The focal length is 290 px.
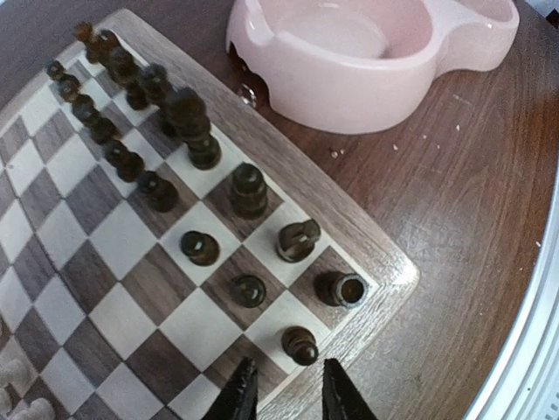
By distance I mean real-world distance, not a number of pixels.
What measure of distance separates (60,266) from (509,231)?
30.0 cm

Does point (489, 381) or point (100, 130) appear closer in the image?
point (100, 130)

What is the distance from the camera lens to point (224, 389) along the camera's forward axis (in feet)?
0.234

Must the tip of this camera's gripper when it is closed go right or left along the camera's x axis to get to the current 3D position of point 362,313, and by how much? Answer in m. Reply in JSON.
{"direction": "right", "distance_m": 0.036}

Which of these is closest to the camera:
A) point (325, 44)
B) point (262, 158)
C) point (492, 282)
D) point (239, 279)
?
point (239, 279)

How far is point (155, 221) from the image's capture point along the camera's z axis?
138 mm

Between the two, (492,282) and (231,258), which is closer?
(231,258)

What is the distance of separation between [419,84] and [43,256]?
0.251 m

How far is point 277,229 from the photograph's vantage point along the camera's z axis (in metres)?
0.143

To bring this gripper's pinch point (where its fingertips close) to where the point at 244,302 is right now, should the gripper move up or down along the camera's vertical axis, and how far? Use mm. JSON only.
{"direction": "up", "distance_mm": 21}

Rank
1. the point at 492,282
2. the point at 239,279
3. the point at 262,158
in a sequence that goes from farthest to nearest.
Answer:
the point at 492,282, the point at 262,158, the point at 239,279

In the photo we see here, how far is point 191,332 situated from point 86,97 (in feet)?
0.494

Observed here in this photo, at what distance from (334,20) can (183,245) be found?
212mm

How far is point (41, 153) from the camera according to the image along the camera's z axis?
0.139 metres

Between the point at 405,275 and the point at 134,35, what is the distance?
0.769 ft

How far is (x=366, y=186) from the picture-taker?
0.177 m

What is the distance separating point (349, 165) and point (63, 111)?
19.3 cm

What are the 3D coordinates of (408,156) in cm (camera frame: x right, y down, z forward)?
(8.2, -4.2, 18.4)

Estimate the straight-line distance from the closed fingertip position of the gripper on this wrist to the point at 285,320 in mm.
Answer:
41

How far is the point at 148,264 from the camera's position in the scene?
0.133 metres

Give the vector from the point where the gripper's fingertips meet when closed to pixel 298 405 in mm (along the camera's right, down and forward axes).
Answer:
(4, 39, 32)

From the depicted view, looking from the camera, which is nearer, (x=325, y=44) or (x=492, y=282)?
(x=492, y=282)

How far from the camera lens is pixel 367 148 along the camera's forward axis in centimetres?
18.3

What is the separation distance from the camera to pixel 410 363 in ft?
0.515

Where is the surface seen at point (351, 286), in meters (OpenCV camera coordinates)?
(0.025, 0.027, 0.112)

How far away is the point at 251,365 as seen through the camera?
0.087 metres

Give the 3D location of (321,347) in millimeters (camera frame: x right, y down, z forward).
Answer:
(17, 62, 132)
